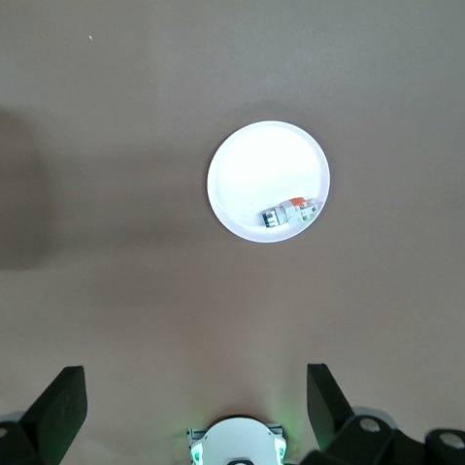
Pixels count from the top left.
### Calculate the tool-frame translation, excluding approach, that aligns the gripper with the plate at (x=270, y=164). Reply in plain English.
You'd move 0.089 m right and 0.118 m up.

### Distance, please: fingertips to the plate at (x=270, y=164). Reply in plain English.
0.450 m in a straight line.

